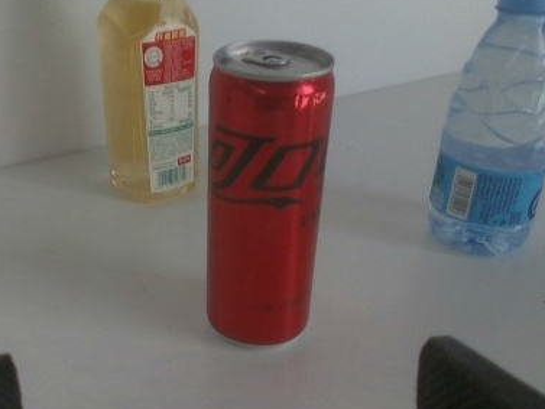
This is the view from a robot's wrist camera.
measured distance the red can @ (x=266, y=191) to the juice bottle @ (x=148, y=90):
18.3 centimetres
measured distance point (x=412, y=294) to point (x=240, y=266):
13.2 centimetres
measured distance point (x=156, y=354) to point (x=191, y=133):
19.7 centimetres
measured distance point (x=495, y=46) to point (x=233, y=399):
25.3 centimetres
